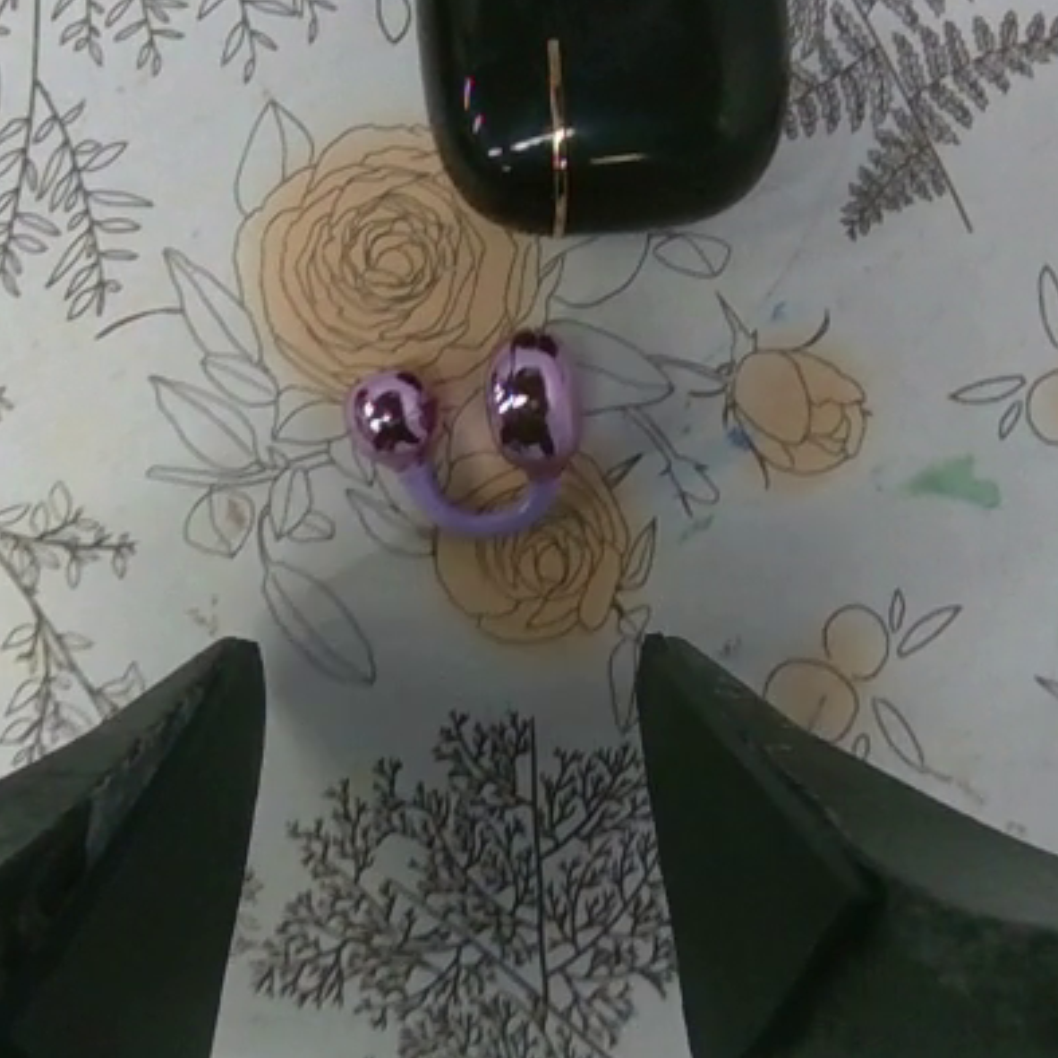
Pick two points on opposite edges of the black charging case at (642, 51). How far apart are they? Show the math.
Physical size ≈ 4.4 cm
Endpoints: (420, 51), (788, 51)
Apparent size = 788 − 420 = 368 px
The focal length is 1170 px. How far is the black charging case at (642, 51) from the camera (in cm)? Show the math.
Depth = focal length × physical size / apparent size = 1170 × 4.4 / 368 = 14.0 cm
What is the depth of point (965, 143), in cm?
15.6
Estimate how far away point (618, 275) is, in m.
0.16
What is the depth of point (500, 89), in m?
0.14
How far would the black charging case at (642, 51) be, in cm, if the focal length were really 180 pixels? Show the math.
Depth = focal length × physical size / apparent size = 180 × 4.4 / 368 = 2.2 cm
